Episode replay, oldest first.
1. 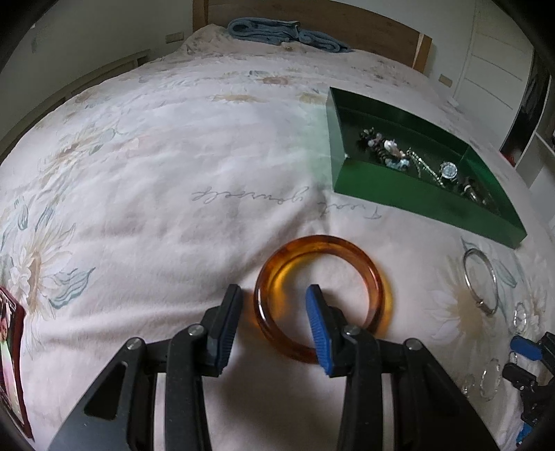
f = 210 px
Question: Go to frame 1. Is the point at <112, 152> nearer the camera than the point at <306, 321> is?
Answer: Nope

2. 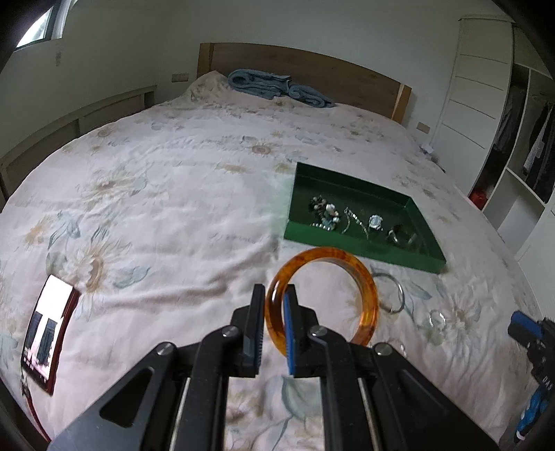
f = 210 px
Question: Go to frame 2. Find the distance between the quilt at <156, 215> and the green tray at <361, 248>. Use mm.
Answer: 315

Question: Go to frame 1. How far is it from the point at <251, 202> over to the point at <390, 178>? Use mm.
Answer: 103

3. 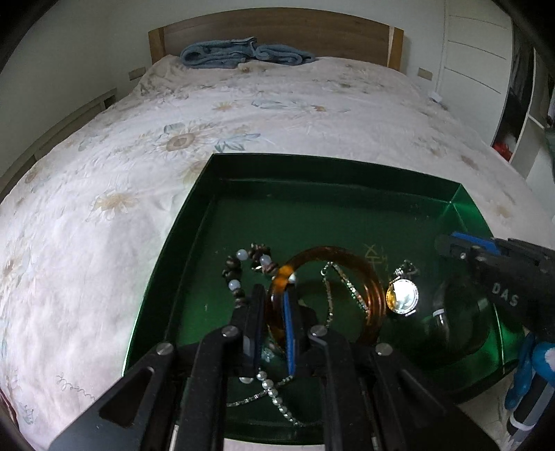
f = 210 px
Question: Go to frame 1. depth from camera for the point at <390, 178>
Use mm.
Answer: 137

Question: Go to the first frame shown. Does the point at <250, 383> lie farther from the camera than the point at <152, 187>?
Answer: Nope

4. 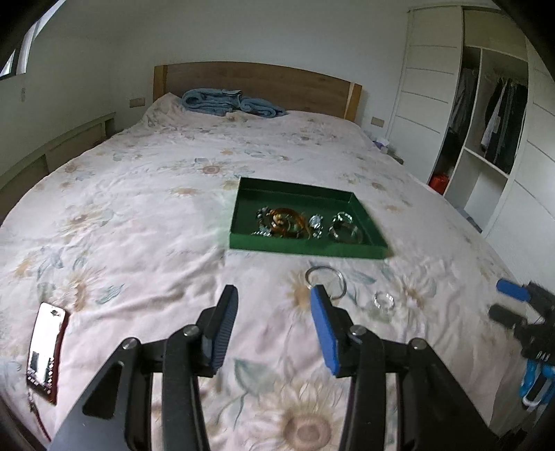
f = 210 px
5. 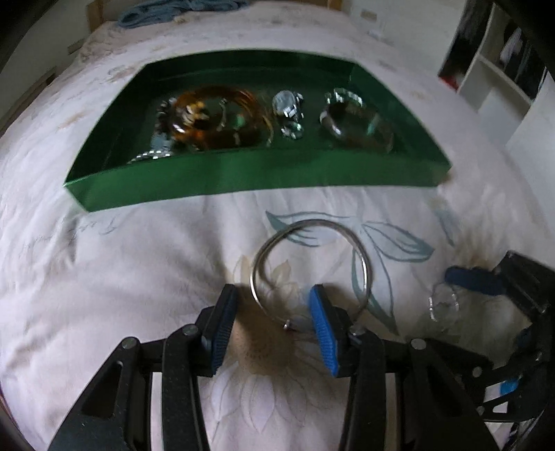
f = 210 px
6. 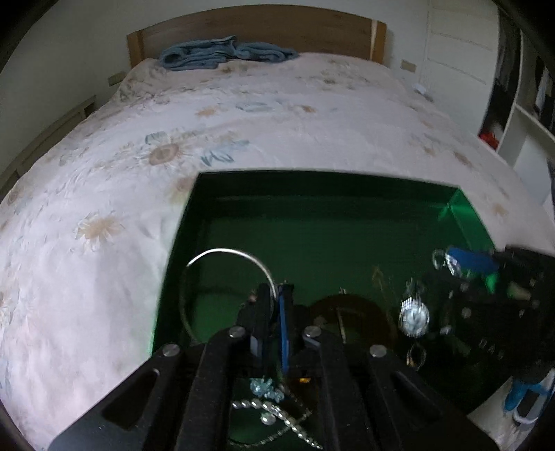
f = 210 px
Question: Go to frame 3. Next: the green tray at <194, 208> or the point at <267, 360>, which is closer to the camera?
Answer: point at <267, 360>

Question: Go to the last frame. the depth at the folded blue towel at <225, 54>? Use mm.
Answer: 805

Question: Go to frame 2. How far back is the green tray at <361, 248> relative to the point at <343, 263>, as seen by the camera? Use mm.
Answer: 161

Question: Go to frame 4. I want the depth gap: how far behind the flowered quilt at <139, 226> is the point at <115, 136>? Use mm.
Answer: 465

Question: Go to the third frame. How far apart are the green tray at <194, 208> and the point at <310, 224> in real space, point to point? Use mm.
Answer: 98

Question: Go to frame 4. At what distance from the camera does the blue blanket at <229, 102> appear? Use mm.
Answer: 1261

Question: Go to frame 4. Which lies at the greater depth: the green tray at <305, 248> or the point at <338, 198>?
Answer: point at <338, 198>

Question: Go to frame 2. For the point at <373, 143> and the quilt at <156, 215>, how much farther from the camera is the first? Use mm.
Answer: 643

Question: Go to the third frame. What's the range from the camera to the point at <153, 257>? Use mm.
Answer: 156

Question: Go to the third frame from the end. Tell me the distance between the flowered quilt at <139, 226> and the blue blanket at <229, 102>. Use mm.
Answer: 1270

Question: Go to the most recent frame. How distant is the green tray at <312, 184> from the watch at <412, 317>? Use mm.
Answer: 141

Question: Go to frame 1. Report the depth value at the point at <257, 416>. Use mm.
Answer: 72

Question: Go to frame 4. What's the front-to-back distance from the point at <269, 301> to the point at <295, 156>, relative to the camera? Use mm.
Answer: 519

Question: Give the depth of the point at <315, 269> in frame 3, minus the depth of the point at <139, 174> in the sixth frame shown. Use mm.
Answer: -89

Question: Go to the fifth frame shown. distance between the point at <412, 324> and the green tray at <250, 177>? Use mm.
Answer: 129

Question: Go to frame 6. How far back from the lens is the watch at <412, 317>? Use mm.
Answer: 115

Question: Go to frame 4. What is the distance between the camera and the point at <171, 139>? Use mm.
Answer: 856

